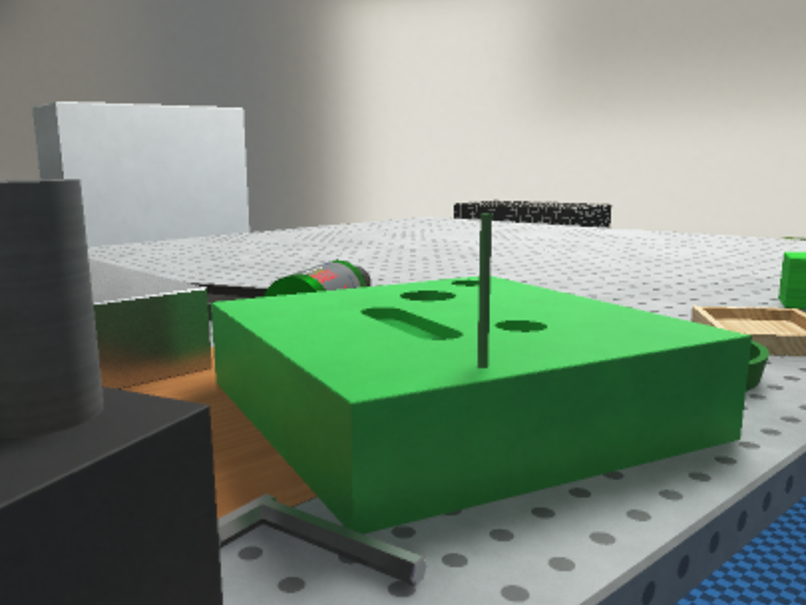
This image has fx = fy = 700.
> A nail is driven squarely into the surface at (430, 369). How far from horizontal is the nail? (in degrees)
about 90 degrees
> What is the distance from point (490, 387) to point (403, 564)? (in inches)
about 3 inches
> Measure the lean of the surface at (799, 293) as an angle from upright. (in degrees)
about 0 degrees
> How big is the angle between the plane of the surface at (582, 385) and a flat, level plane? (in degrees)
about 90 degrees
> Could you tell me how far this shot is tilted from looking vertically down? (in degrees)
about 79 degrees
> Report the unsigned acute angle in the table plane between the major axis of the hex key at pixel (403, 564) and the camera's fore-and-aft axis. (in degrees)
about 57 degrees
